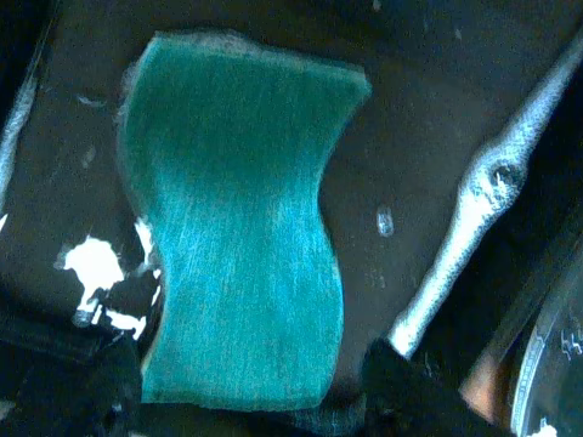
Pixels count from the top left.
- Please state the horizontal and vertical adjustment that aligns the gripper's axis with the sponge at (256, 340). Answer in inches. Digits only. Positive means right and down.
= [0.1, 1.2]
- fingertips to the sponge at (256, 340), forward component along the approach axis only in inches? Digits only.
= 1.5
